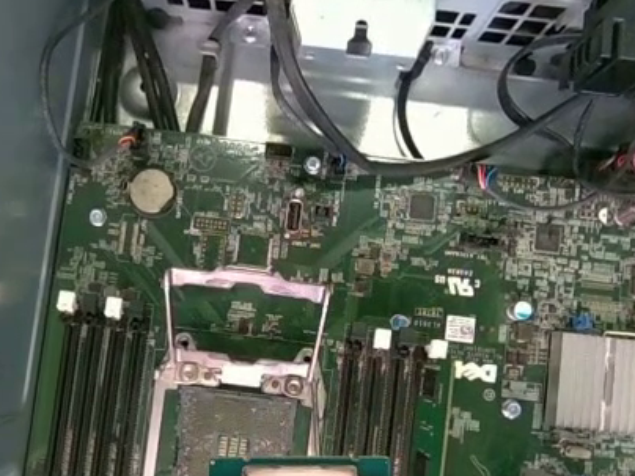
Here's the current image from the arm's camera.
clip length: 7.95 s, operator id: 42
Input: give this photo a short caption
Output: motherboard with an open cpu socket
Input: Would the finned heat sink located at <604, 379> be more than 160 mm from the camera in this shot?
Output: yes
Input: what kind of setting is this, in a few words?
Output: inside an open computer case
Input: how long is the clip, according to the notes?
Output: 7.95 s
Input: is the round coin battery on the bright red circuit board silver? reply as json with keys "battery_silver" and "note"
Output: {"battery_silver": true, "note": "the circuit board is green, not bright red"}
